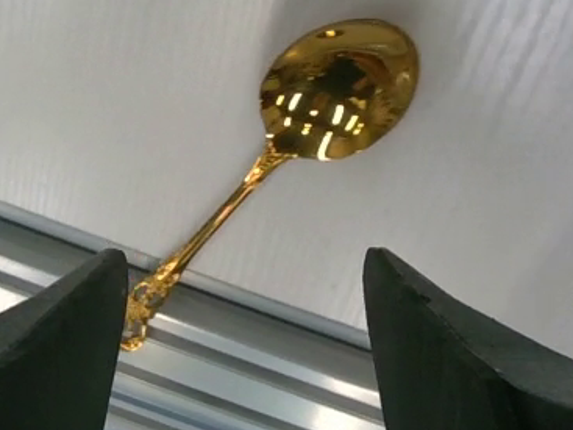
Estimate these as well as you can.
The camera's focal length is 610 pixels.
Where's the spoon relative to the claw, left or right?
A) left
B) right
B)
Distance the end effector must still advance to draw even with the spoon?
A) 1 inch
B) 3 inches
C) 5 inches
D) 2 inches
D)
